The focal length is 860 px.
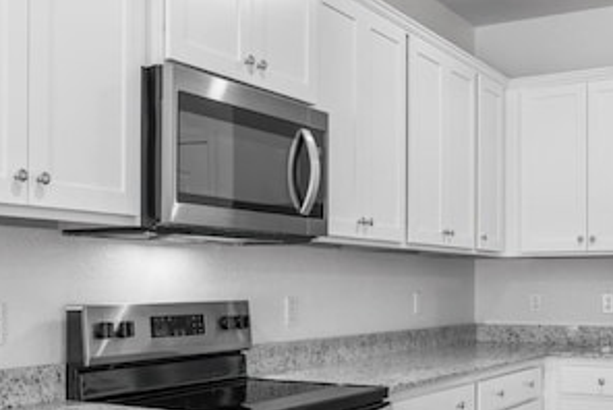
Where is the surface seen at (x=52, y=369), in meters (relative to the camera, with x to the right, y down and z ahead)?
(-0.66, 0.43, 2.28)

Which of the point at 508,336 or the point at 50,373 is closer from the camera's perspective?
the point at 50,373

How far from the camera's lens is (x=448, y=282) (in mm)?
4520

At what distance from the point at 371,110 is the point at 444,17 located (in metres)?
1.60

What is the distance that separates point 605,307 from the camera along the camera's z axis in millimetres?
4392

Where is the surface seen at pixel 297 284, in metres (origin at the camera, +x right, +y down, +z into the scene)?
(-0.03, 0.31, 3.31)

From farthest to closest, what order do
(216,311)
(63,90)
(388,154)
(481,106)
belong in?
(481,106) → (388,154) → (216,311) → (63,90)

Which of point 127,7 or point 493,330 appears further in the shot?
point 493,330

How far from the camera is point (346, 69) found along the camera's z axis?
10.3 feet

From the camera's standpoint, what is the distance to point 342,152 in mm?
3082

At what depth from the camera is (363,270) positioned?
148 inches

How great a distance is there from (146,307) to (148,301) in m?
0.11

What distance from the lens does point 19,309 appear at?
225 centimetres

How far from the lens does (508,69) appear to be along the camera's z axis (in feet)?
15.9

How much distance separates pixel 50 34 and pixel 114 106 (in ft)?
0.73

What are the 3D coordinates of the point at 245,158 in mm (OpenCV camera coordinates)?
(-164, -125, 2427)

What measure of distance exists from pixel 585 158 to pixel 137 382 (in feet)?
8.74

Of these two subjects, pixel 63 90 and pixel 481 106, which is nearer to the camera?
pixel 63 90

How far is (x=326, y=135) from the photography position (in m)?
2.79

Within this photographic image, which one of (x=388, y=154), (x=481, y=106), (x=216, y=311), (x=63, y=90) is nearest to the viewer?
(x=63, y=90)

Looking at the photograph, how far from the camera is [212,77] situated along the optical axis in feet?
7.63

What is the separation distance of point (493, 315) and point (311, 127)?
2458mm

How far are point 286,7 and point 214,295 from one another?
943 millimetres
